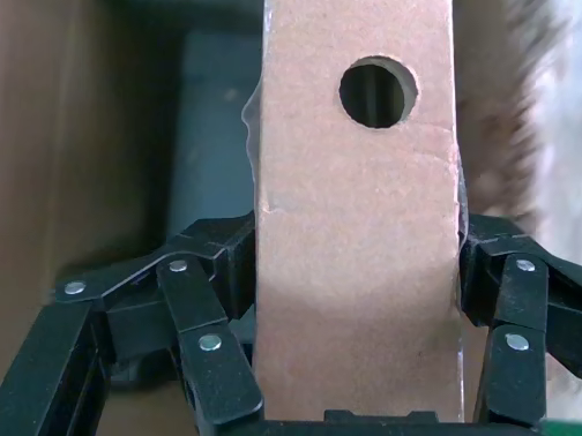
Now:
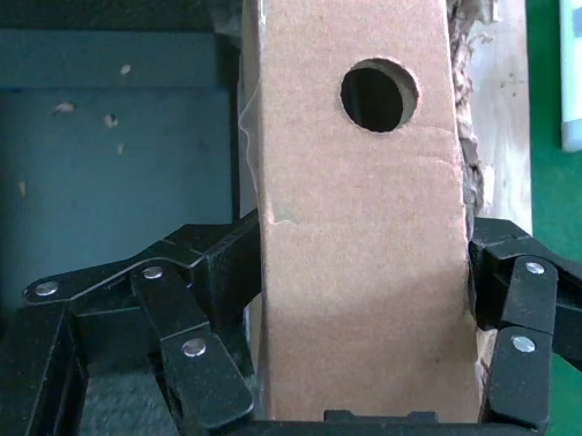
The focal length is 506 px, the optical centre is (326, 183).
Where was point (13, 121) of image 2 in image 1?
[193, 103]
